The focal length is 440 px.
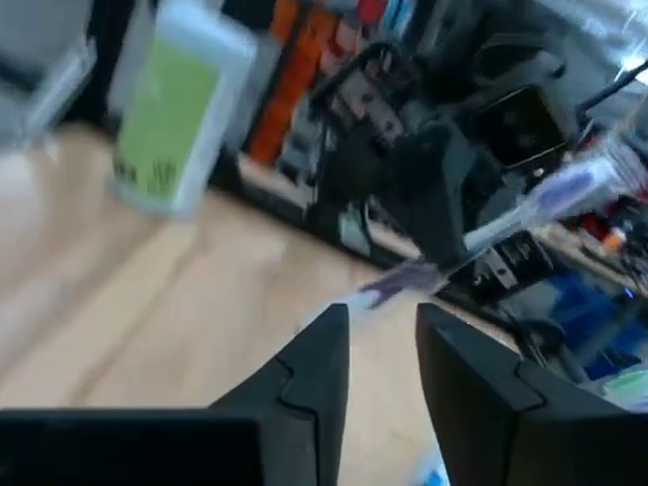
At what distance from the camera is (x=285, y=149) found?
2.514 meters

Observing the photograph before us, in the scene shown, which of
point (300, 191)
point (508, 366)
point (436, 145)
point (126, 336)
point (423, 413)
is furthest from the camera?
point (300, 191)

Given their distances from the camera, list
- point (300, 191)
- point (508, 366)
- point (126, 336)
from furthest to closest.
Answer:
point (300, 191) → point (126, 336) → point (508, 366)

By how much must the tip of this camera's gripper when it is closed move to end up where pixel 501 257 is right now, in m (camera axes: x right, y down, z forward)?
(0.101, -0.010, 0.170)

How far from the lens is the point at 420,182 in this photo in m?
0.226

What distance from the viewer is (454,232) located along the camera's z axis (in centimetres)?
19.5

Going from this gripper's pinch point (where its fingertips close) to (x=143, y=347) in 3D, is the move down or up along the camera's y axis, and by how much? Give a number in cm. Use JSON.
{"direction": "down", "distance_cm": 6.2}

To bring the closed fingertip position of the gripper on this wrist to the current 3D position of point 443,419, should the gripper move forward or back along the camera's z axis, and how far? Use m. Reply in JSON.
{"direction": "back", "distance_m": 0.024}

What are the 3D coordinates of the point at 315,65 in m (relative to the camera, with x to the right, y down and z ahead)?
(-0.045, -0.947, 2.331)

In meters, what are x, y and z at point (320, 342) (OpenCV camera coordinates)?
(-0.001, 0.018, 0.080)

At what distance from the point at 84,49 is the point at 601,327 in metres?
3.079

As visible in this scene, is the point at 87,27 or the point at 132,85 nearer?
the point at 132,85

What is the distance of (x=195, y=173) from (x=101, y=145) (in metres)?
0.196

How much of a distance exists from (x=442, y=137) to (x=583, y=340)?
3117 millimetres

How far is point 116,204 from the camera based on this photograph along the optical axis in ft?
1.612

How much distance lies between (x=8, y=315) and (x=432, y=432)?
1.201 feet

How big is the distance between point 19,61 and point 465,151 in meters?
0.684

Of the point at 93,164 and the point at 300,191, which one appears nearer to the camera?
the point at 93,164

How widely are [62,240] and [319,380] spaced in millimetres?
410

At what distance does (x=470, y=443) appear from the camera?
7.2cm

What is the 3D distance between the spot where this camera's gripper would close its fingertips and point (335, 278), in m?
0.479

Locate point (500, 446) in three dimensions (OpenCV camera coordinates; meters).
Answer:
(0.025, 0.029, 0.062)

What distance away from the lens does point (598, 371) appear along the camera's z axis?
8.919 feet

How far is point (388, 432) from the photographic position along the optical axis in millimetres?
386

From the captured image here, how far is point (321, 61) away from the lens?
7.596 feet

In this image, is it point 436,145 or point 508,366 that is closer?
point 508,366

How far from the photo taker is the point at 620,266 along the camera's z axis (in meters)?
2.375
